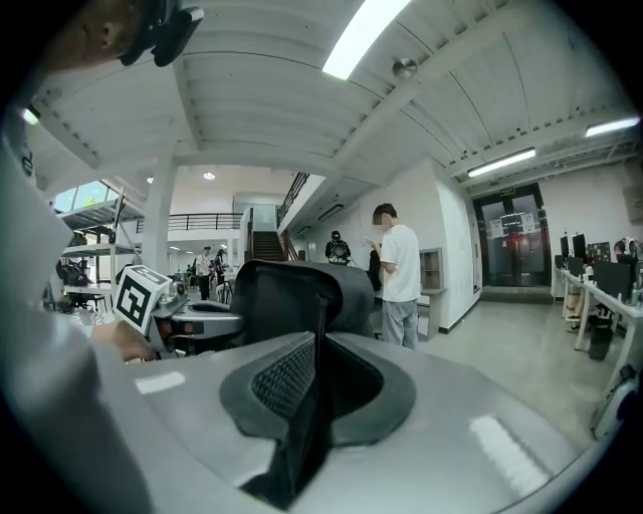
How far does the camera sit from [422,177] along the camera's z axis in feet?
6.833

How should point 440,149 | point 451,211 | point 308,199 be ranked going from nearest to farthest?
point 440,149 → point 451,211 → point 308,199

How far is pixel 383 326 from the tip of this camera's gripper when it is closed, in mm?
1341

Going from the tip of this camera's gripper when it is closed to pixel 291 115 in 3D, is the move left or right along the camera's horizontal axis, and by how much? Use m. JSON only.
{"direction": "left", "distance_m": 0.342}

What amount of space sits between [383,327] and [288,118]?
95.96 inches

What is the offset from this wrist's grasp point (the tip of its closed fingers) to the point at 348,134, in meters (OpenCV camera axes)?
(0.357, -1.692, 1.587)

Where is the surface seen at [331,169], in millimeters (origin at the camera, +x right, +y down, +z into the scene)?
(139, -1346, 2151)

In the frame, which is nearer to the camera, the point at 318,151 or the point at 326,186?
the point at 318,151

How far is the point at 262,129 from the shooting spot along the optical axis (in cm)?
149.8

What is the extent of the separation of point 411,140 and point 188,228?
346.08 inches

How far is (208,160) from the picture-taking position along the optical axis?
5.166 feet

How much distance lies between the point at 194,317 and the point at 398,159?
3.027 metres

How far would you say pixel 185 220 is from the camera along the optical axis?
5739 mm

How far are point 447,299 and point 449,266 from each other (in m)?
0.495

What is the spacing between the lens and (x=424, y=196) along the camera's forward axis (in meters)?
2.105

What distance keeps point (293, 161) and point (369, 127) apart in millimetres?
1085

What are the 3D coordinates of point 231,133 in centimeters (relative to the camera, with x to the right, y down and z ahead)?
(-115.6, -157.8, 144.7)

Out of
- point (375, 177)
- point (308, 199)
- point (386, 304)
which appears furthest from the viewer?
point (308, 199)

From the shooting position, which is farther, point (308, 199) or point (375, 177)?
point (308, 199)

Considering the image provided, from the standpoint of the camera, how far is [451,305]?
184.7cm

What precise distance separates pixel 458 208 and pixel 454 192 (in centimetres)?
32.9

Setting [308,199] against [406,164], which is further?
[308,199]

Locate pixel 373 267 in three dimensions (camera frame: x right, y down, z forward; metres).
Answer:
(1.061, 0.238, 3.040)

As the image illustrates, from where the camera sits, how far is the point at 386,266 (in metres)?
1.122

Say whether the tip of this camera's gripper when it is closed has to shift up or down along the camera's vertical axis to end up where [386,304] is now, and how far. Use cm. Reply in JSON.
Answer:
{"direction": "down", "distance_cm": 34.7}

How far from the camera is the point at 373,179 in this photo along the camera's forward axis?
262.5cm

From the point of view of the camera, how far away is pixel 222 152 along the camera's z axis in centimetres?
152.8
